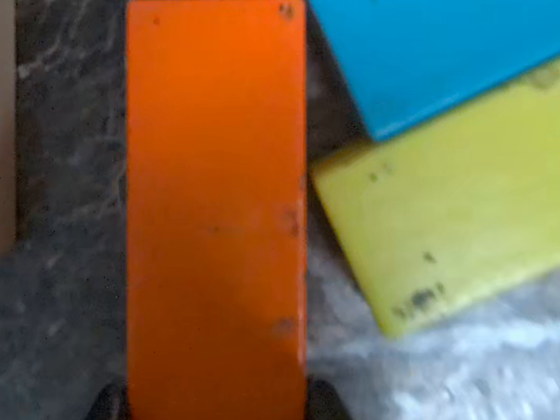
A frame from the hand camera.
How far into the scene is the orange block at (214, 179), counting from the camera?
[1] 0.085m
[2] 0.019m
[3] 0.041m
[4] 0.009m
[1]
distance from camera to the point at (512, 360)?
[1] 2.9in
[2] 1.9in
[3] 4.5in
[3]
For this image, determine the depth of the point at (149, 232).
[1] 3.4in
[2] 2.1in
[1]
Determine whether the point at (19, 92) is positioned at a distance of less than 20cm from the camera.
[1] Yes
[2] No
[1]
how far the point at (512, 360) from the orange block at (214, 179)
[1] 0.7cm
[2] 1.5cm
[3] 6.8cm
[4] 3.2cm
[3]
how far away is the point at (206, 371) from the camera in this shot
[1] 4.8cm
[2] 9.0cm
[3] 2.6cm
[2]
